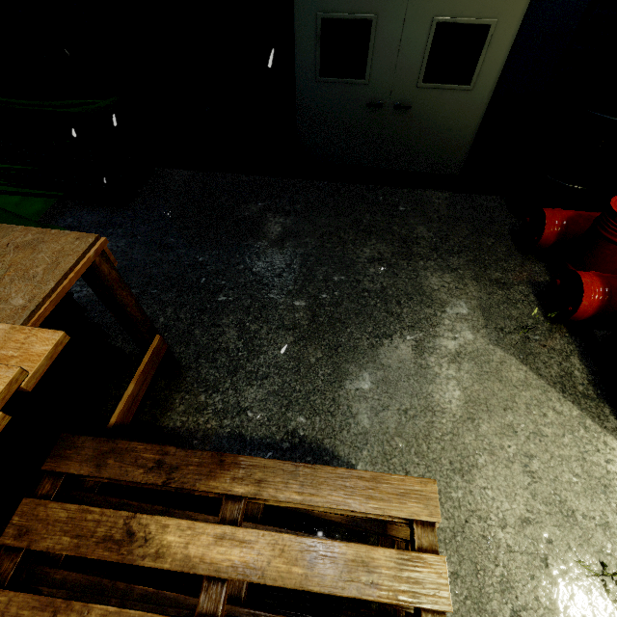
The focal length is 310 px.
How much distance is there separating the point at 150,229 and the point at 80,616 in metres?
4.56

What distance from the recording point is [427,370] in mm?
3309

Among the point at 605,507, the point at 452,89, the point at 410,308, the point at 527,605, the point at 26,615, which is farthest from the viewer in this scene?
the point at 452,89

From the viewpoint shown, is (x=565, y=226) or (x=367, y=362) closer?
(x=367, y=362)

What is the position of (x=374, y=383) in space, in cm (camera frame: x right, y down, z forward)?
(69, 78, 321)

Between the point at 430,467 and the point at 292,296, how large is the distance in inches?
92.7

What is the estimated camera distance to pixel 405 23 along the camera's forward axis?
13.7ft

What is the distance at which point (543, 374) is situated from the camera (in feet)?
10.8

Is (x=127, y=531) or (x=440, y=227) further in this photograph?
(x=440, y=227)

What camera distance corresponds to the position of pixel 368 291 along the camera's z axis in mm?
4004

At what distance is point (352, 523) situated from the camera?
69.3 inches

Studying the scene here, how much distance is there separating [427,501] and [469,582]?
1.50 meters

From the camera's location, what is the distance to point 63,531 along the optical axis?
137cm

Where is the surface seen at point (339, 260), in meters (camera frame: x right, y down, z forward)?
(0.44, -0.67, 4.36)

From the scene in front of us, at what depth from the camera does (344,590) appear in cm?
125

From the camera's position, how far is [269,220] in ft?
16.2

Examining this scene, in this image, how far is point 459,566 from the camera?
2.31 m

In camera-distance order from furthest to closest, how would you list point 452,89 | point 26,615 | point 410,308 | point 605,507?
1. point 452,89
2. point 410,308
3. point 605,507
4. point 26,615

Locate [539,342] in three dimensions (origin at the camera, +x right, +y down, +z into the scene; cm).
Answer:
(265, 39, 354)

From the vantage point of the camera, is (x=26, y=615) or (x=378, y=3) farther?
(x=378, y=3)

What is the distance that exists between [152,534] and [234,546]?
370 millimetres

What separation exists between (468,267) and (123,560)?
4.54 meters

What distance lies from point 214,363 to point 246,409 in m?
0.64
